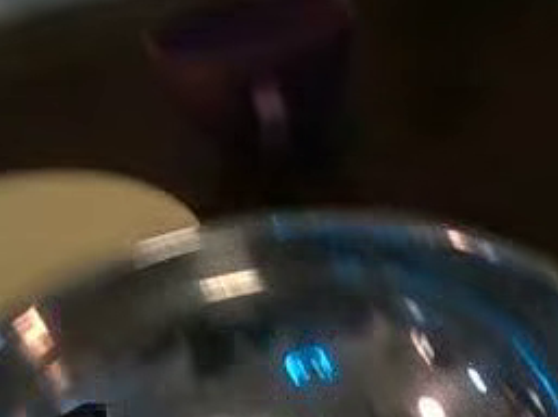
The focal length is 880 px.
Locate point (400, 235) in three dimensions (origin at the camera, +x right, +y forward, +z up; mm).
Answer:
(30, 221, -7)

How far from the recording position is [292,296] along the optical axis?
22.2cm

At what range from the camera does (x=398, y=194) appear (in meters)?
0.368

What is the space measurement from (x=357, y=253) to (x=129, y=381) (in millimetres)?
65

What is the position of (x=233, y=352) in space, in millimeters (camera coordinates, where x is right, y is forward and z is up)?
(-12, 220, -37)

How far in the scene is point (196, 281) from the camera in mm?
223

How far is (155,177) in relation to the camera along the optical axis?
0.419m

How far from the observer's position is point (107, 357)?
0.707ft

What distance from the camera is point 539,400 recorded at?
194 millimetres

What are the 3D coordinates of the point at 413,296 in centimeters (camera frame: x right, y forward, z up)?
(3.3, 21.7, -2.2)

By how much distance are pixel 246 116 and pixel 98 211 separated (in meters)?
0.074

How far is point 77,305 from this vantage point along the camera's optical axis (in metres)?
0.216

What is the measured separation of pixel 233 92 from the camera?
0.358 meters

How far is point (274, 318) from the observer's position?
0.728ft
